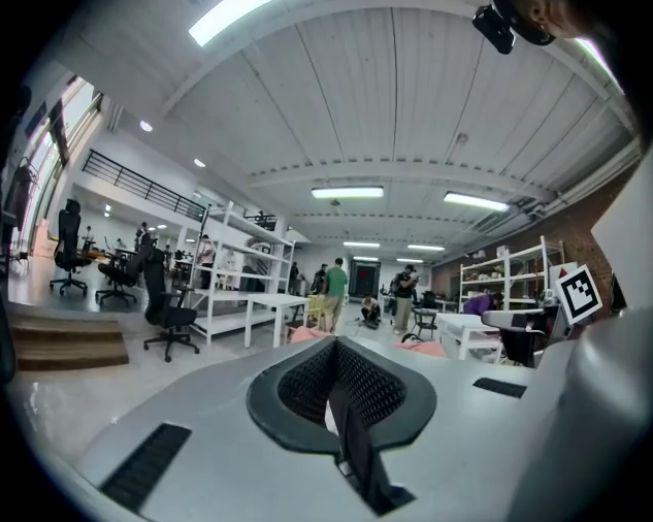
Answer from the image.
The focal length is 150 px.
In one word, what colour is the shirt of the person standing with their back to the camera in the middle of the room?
Green

what depth is the spot @ (307, 332) at
63cm

From the camera, how far is the spot at (235, 138)?
175cm

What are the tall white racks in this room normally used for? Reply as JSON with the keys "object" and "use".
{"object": "white shelving rack", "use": "storing and organizing items"}

What's farther from the viewpoint: the spot at (453, 189) or the spot at (251, 290)?
The spot at (251, 290)

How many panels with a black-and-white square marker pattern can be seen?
Just one

The spot at (462, 345) or the spot at (271, 345), which one's closer?
The spot at (462, 345)

